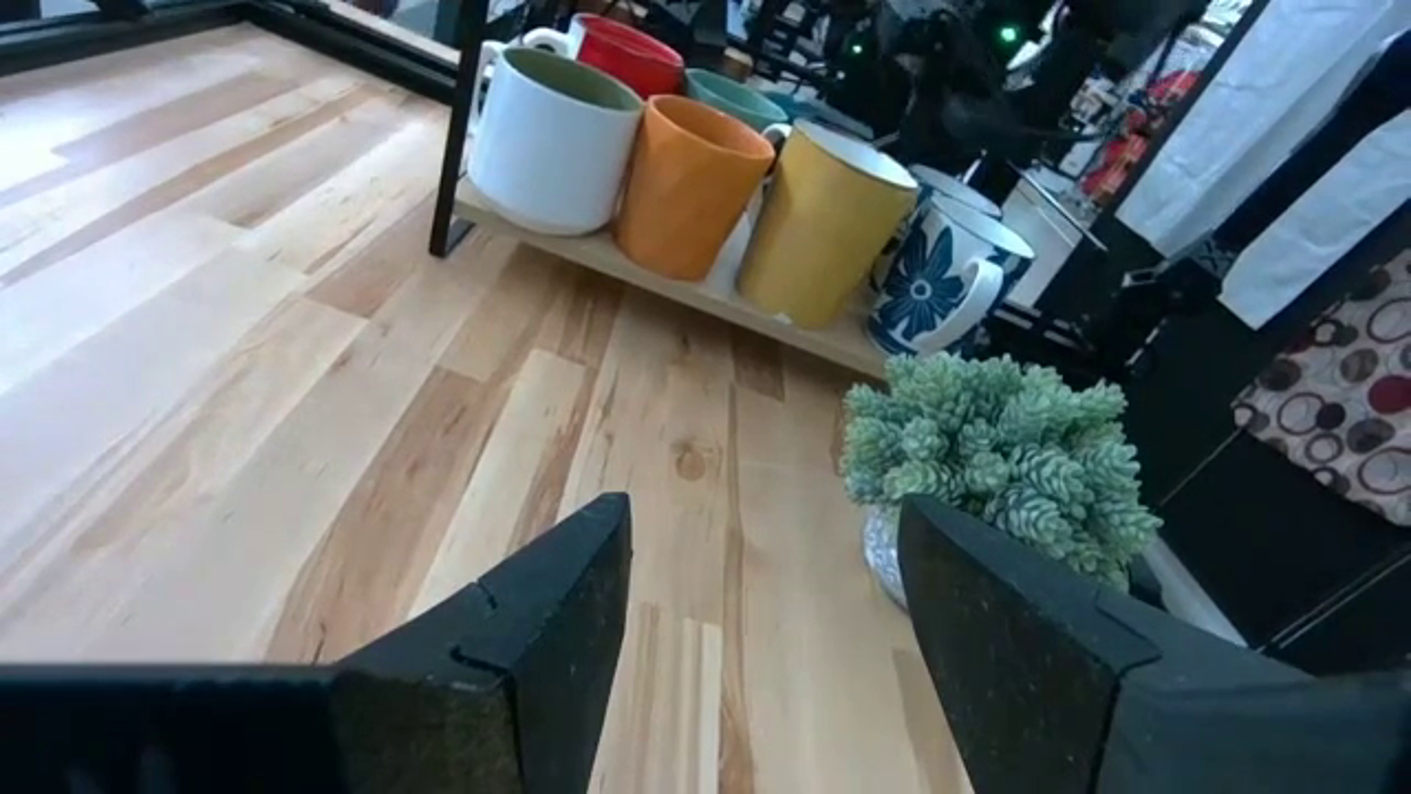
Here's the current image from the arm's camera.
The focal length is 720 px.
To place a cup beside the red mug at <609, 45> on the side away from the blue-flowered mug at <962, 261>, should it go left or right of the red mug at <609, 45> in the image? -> left
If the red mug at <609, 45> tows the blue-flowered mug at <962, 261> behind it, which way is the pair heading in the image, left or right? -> left
